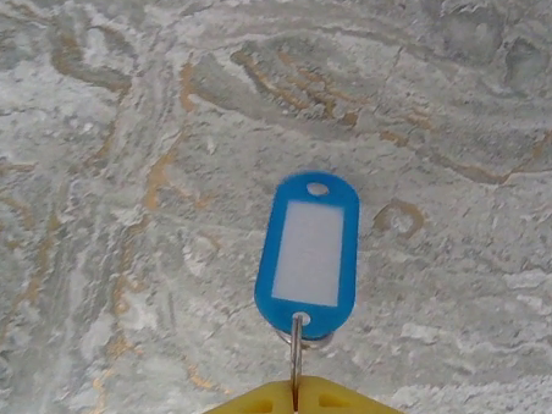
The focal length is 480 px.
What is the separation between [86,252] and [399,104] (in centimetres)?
10.7

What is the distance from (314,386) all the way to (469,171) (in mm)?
87

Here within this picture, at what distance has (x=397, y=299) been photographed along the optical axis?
146 mm

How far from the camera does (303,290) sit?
0.11 metres

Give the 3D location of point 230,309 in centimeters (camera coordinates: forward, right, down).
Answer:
(15.1, -1.4, 3.3)

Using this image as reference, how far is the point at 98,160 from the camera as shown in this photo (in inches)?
5.87

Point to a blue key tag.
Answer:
(309,250)

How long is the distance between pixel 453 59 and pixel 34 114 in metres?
0.13

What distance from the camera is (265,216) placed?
0.482 feet

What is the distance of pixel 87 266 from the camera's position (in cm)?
15.3

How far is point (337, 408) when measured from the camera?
0.252 feet

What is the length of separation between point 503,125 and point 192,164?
9.3cm

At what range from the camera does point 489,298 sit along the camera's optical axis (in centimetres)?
14.4

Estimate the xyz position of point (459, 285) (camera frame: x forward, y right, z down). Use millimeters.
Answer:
(144, 57, 24)

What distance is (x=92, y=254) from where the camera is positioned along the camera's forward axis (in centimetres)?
15.2
